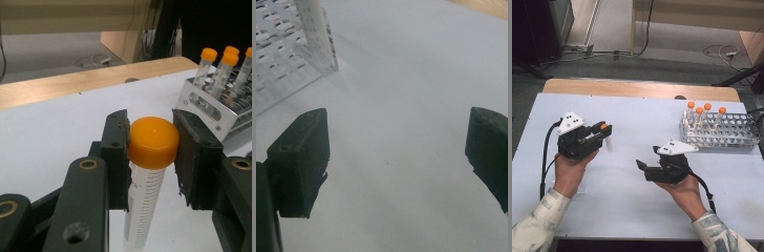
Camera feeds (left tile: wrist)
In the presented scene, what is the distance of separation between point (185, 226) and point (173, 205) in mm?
27

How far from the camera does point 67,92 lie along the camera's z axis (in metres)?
0.445

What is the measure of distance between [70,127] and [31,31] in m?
1.278

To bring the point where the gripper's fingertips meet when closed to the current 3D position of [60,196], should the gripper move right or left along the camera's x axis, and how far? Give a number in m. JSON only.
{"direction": "left", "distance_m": 0.027}

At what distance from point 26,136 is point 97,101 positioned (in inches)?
5.43

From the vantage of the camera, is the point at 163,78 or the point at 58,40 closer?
the point at 163,78

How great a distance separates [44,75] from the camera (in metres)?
1.692

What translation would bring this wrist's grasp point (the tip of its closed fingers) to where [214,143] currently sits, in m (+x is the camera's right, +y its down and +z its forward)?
(0.020, 0.004, -0.035)

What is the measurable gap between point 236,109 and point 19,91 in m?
0.370

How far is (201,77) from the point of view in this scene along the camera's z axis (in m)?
0.360

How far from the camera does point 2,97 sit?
400 mm

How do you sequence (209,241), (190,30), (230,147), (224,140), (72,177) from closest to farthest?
(72,177)
(209,241)
(224,140)
(230,147)
(190,30)

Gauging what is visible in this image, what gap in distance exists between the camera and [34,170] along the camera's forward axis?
0.277 meters

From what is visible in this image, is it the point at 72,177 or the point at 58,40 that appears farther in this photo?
the point at 58,40

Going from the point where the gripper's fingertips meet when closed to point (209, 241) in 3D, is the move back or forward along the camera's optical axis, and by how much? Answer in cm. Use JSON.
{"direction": "forward", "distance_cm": 13.7}

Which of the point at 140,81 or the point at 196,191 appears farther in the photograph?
the point at 140,81

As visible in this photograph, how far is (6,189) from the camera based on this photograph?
0.252 metres

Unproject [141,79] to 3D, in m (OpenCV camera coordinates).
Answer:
(0.035, -0.109, 0.533)

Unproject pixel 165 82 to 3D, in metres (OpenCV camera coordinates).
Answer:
(0.087, -0.096, 0.503)

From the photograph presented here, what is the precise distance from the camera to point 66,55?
6.585 ft

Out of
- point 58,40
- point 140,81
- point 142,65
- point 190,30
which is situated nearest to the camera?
point 140,81

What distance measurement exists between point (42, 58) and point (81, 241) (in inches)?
81.07

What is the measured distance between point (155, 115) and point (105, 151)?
13.21 inches

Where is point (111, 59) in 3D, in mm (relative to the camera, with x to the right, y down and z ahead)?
(-132, -617, 2112)

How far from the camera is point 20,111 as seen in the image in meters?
0.350

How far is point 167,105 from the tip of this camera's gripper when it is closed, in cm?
33.2

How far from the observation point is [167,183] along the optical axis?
299mm
